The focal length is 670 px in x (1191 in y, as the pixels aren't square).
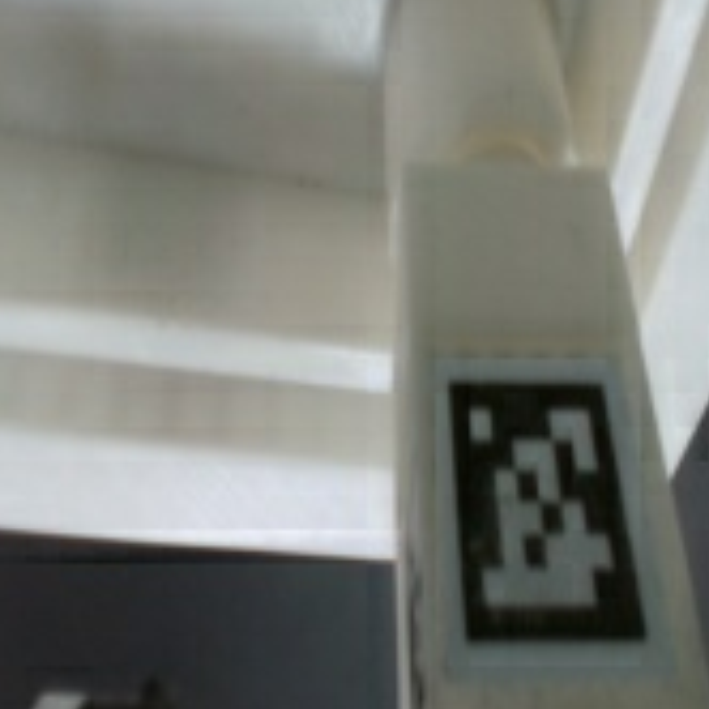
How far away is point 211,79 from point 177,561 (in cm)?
10.3

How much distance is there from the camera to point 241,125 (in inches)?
5.56

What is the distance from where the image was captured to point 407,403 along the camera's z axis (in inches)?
3.49

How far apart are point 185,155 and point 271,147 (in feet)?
0.058

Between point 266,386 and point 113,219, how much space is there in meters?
0.035

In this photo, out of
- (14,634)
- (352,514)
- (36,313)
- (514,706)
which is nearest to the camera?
(514,706)

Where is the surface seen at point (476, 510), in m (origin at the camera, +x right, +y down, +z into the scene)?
(0.015, 0.011, 0.081)

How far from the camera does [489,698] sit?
0.073 metres

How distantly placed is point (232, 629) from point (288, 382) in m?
0.101

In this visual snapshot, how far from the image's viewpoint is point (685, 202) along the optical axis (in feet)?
0.371

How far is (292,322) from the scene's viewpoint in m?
0.133

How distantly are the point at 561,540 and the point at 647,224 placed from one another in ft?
0.173

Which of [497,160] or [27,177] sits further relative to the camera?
[27,177]

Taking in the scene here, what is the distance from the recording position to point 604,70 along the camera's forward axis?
12.3 cm

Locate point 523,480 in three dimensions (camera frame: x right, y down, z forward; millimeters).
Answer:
(21, 9, 82)

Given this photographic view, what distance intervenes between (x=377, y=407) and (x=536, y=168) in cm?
5.3

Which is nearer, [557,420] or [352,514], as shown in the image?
[557,420]

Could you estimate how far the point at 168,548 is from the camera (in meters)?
0.208

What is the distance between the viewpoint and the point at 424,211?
9.9 centimetres

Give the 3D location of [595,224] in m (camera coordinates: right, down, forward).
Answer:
(0.036, -0.011, 0.097)

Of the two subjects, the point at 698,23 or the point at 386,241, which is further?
the point at 386,241

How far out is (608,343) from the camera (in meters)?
0.090

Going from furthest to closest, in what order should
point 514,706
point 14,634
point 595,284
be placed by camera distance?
1. point 14,634
2. point 595,284
3. point 514,706
